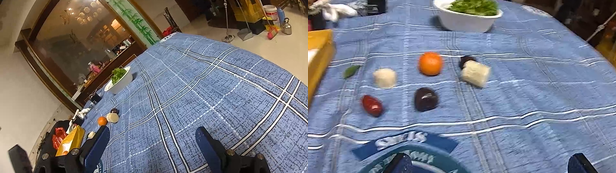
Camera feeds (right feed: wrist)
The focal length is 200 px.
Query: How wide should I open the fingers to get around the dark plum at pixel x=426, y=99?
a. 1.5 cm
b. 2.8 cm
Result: b
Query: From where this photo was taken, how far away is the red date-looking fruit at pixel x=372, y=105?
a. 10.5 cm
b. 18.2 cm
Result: b
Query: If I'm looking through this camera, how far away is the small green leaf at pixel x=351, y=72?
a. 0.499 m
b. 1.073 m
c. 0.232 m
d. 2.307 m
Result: c
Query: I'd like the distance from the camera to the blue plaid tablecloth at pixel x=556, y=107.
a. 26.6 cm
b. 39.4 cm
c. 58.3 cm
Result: a
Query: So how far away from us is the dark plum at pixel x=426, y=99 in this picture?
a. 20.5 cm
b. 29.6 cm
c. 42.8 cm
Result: a
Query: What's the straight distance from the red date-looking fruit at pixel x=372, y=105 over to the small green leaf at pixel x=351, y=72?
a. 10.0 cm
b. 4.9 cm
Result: a
